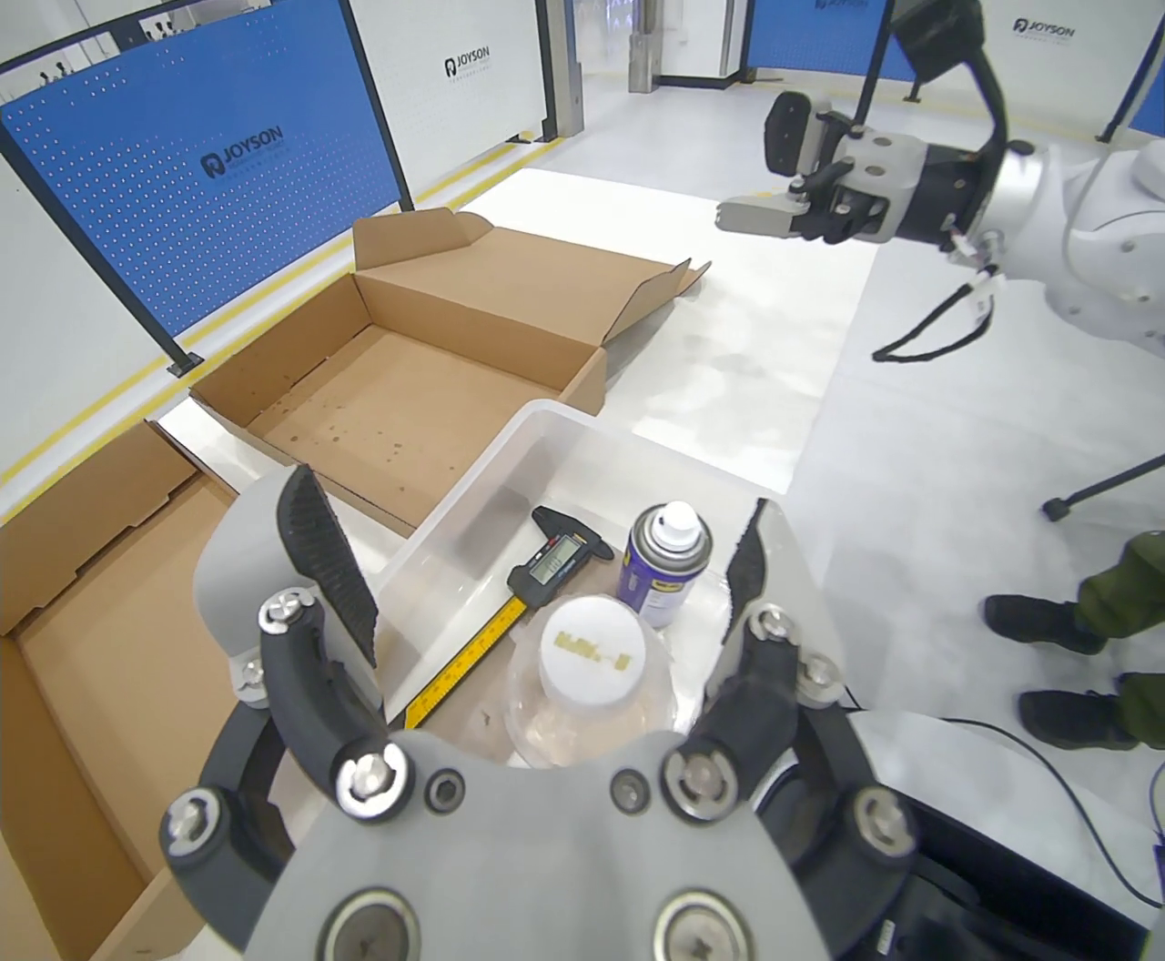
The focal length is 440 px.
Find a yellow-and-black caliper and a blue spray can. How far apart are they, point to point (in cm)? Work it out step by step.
Yellow-and-black caliper: pixel (544, 572), depth ≈ 31.0 cm
Blue spray can: pixel (664, 565), depth ≈ 22.1 cm
Gap in the image plane ≈ 6.6 cm
Depth gap = 31.0 − 22.1 = 8.9 cm
Distance = √(gap in the image plane² + depth gap²) = √(6.6² + 8.9²) = 11.1 cm
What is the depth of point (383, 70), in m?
2.079
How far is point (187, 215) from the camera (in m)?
1.673
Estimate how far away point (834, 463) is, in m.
1.239
